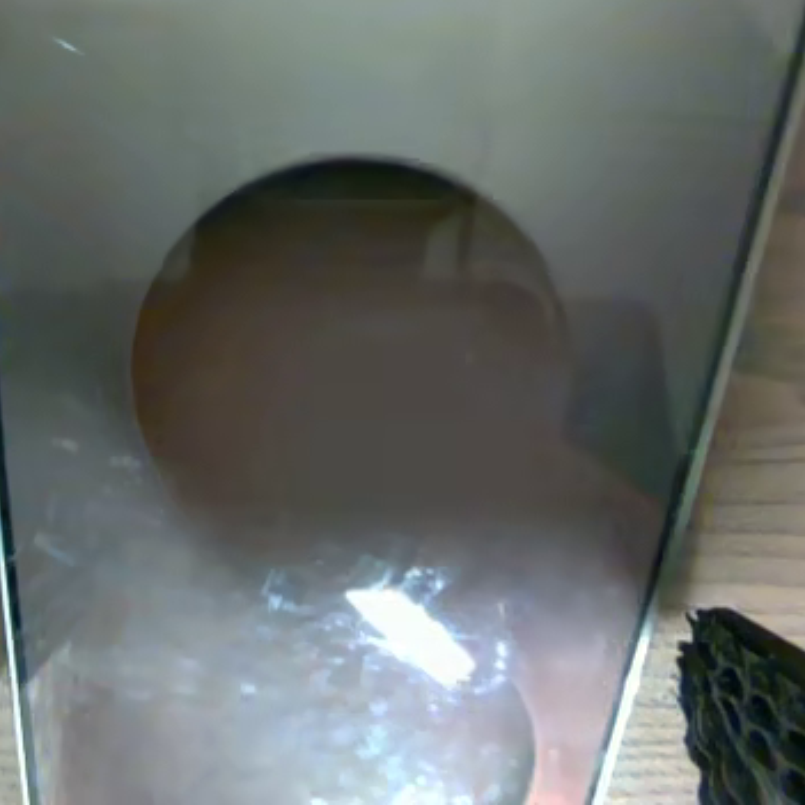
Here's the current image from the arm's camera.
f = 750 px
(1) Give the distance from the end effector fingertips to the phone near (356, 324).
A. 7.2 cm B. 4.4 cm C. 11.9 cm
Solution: B.
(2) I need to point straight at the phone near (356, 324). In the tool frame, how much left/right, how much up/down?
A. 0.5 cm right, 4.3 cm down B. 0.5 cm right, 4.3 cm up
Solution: B.
